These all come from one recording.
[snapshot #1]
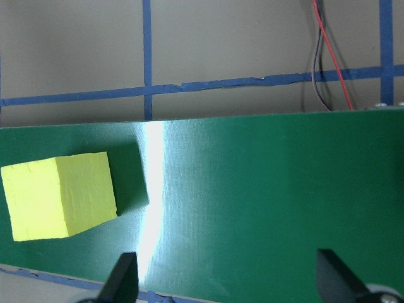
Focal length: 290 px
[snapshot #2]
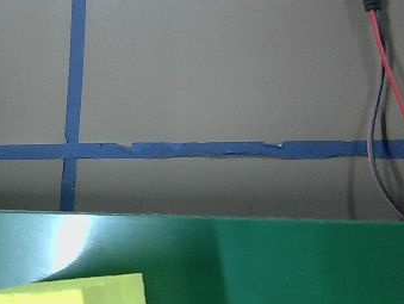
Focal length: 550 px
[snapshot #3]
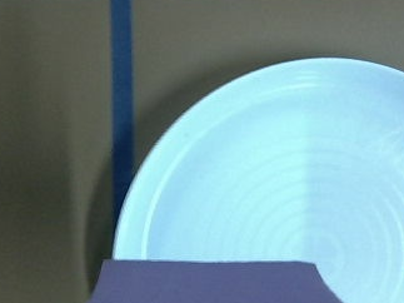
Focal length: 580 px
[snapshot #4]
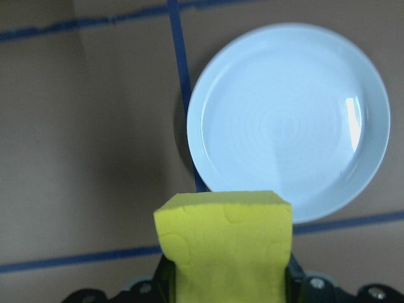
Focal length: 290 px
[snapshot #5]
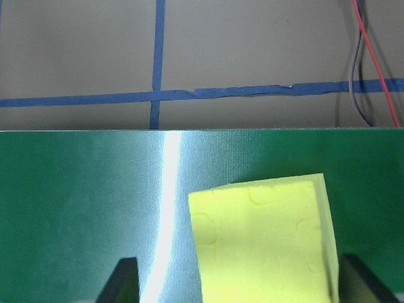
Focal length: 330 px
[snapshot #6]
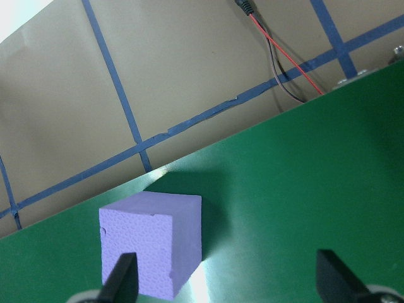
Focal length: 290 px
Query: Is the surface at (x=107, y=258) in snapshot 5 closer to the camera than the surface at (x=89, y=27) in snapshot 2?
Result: Yes.
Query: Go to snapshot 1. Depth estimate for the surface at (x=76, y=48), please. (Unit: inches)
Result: Around 14.5 inches.
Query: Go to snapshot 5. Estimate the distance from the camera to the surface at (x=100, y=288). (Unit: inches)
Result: Around 9.9 inches.
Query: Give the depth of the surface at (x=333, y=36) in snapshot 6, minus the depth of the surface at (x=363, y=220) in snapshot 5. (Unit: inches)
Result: 3.6 inches.
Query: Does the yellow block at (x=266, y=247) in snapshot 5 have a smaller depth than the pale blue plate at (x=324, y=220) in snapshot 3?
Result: Yes.
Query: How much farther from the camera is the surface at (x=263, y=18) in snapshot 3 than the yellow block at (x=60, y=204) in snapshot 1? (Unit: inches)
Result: 1.6 inches.
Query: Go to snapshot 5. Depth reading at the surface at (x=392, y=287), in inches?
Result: Around 7.0 inches.
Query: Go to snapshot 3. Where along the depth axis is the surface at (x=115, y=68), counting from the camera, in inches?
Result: Around 10.2 inches.
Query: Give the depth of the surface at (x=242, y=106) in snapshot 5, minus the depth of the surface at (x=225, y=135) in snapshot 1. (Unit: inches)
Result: 2.1 inches.
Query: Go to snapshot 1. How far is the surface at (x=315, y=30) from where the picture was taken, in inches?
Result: Around 10.9 inches.
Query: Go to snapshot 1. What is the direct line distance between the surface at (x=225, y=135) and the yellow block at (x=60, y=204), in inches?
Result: Around 5.5 inches.
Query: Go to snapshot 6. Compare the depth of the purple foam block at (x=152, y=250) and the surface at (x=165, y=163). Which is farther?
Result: The surface at (x=165, y=163).
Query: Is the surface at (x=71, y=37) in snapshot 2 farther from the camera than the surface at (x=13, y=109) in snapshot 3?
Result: Yes.
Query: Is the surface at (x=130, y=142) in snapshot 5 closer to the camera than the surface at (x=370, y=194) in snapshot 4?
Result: Yes.
